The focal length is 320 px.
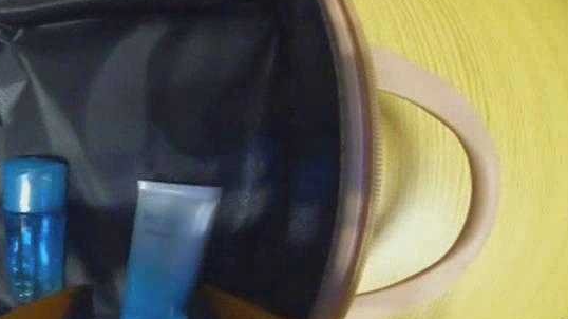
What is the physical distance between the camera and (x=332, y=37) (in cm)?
13.2

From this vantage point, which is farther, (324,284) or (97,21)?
(97,21)

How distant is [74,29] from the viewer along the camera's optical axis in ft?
0.554

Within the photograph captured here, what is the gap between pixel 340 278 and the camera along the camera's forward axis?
0.376 feet

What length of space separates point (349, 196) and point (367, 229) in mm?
16

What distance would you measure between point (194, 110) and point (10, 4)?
154 millimetres

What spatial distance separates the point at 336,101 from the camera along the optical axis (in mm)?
132

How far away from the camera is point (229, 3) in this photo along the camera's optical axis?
0.187 meters

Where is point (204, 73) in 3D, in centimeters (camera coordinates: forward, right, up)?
(18.1, -4.4, 5.9)

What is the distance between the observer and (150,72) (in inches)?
6.95

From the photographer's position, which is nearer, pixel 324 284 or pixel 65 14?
pixel 324 284

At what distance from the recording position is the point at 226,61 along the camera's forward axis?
18.5cm

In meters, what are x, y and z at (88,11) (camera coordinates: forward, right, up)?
(0.162, -0.114, 0.119)

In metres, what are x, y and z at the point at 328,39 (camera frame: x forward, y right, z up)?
(0.134, 0.027, 0.060)

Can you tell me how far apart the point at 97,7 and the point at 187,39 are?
0.066 metres

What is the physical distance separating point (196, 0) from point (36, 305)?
213 millimetres

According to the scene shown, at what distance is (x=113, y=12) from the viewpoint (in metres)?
0.170

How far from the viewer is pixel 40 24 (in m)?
0.160

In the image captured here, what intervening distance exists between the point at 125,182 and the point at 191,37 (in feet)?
0.366

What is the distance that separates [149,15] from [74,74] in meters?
0.069
